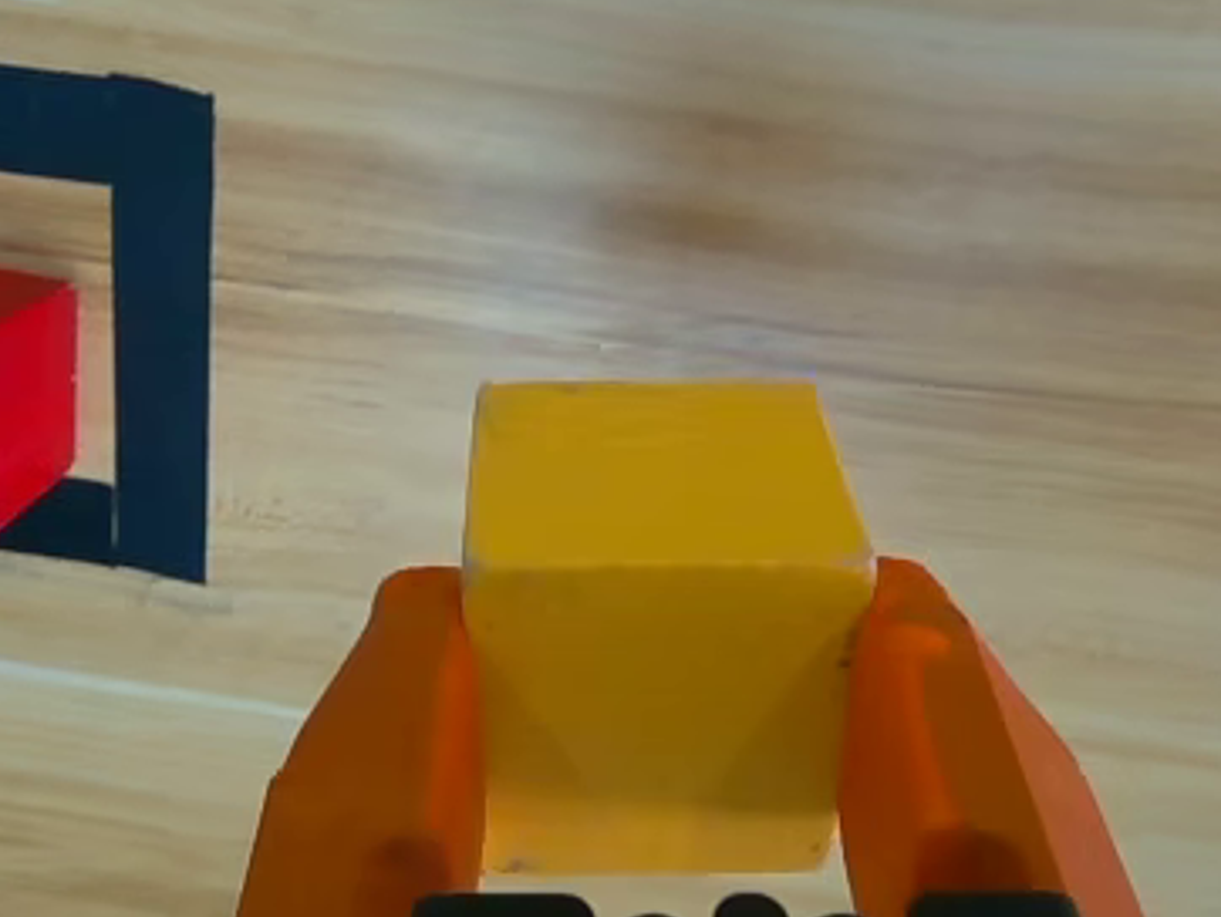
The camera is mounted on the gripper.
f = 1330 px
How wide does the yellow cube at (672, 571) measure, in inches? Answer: It measures about 1.5 inches.
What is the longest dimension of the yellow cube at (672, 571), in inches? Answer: Approximately 2.2 inches.
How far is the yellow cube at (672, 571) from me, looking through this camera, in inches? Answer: The camera is 5.0 inches from the yellow cube at (672, 571).
